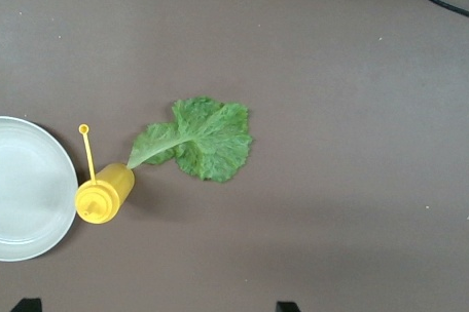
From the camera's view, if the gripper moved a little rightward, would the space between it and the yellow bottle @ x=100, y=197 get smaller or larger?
Larger
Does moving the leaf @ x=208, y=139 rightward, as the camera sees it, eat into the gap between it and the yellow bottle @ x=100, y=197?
No
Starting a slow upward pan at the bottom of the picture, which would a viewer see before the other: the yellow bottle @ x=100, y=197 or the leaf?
The yellow bottle
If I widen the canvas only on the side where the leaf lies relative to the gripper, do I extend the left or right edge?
Right
